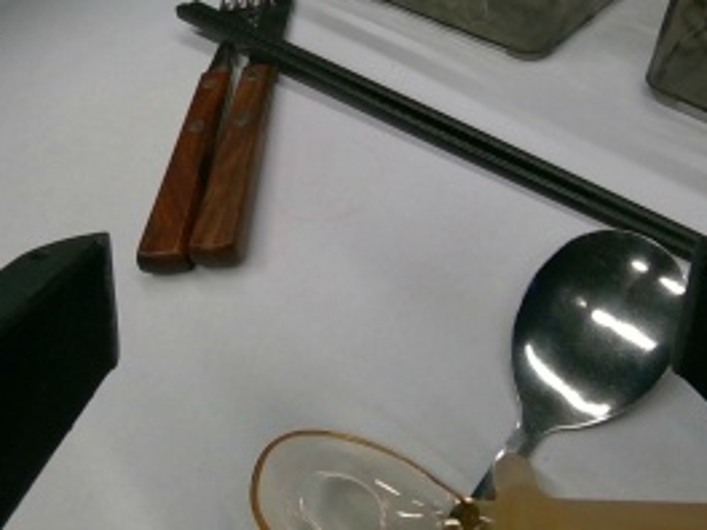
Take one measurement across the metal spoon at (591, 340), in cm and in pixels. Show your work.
Physical size ≈ 4.8 cm
Endpoints: (571, 425), (618, 233)
Size in the image = √((618 − 571)² + (425 − 233)²) = 198 px
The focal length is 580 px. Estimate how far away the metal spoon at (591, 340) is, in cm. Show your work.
Distance from the camera = focal length × physical size / size in the image = 580 × 4.8 / 198 = 14.1 cm
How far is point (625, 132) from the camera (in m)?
0.194
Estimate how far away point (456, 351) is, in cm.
15.1
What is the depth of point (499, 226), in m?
0.176
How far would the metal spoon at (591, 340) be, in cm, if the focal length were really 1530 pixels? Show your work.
Distance from the camera = focal length × physical size / size in the image = 1530 × 4.8 / 198 = 37.1 cm
